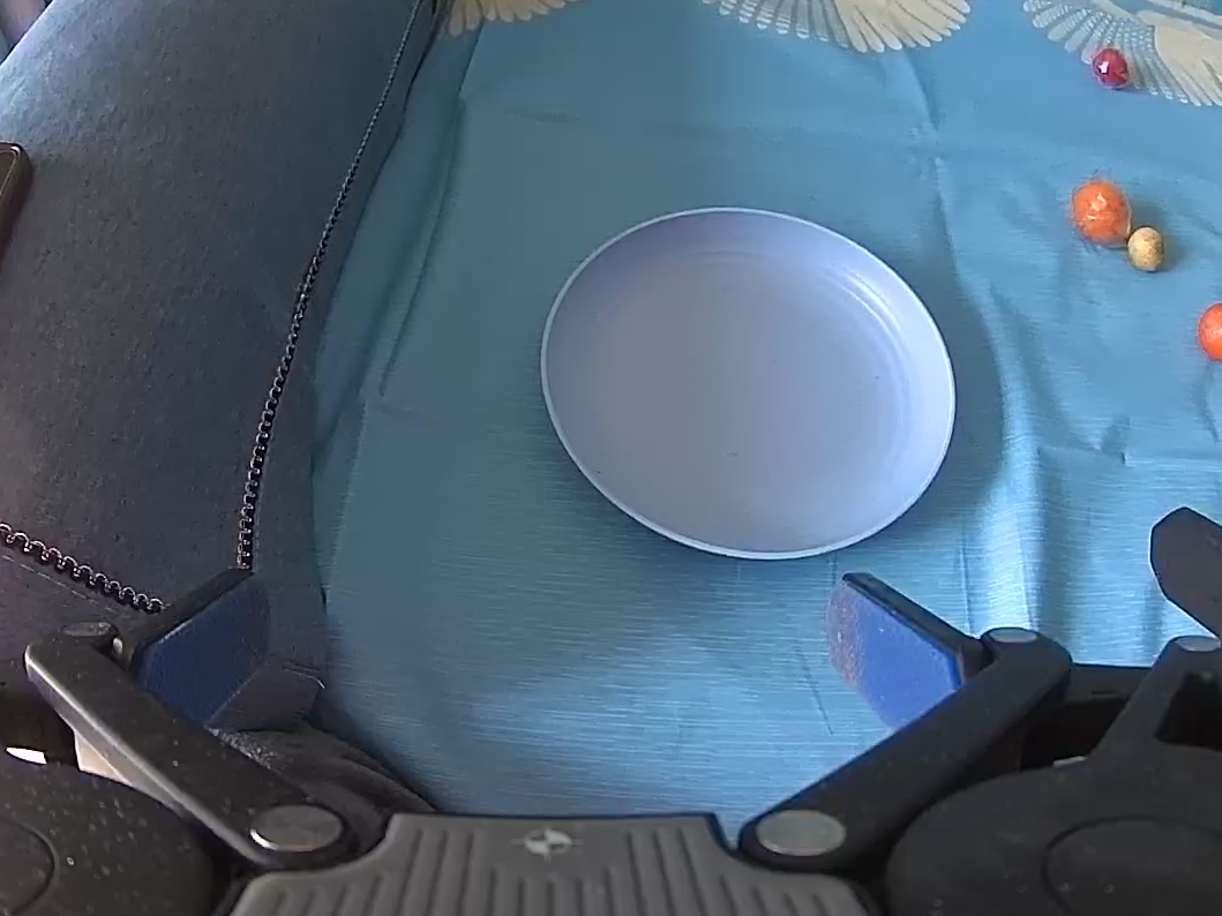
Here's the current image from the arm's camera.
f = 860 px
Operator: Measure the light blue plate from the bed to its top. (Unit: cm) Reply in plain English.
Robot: In this pose, the height of the light blue plate is 1.9cm.
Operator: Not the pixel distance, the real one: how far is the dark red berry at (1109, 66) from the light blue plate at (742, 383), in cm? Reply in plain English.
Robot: The light blue plate at (742, 383) lies at a distance from the dark red berry at (1109, 66) of about 42.4cm.
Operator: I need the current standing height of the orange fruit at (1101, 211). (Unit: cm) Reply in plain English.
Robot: In this pose, the height of the orange fruit at (1101, 211) is 2.8cm.
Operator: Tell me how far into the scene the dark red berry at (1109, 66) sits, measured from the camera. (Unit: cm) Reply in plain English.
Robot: Seen from the camera, the dark red berry at (1109, 66) lies at a depth of 52.6cm.
